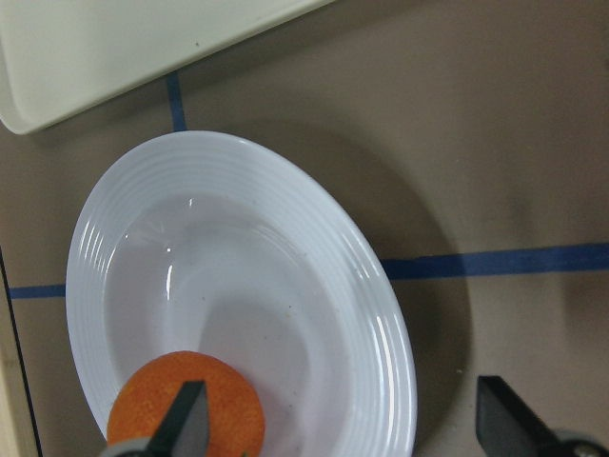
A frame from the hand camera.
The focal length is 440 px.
If the camera wanted to lean toward the orange at <145, 399>, which way would it lean, left or right? -> Left.
Is a rightward sweep from the image centre the one that risks meeting the plate at <210, 248>? -> No.
